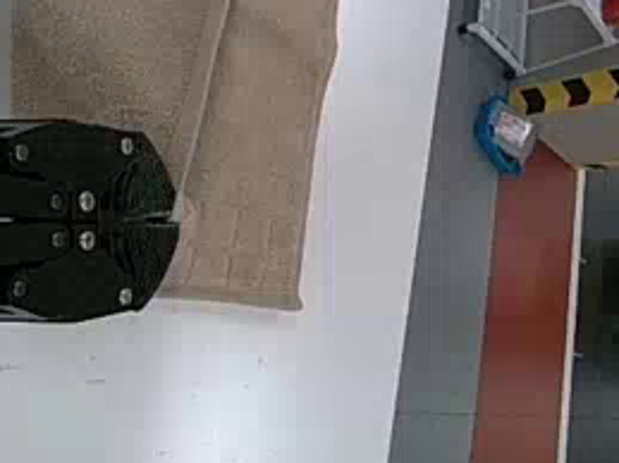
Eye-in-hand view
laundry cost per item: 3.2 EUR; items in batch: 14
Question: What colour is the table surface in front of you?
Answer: White

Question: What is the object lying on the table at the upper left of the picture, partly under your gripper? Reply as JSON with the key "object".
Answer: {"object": "towel"}

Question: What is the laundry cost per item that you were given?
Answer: The laundry cost per item is 3.2 EUR.

Question: Please estimate how far pixel (359, 297) lies from the towel near (256, 149). Use cm.
Answer: 16

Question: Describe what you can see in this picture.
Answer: A black gripper is over a folded brown towel on a white table, with a grey and red floor and a black-and-yellow striped edge visible to the right.

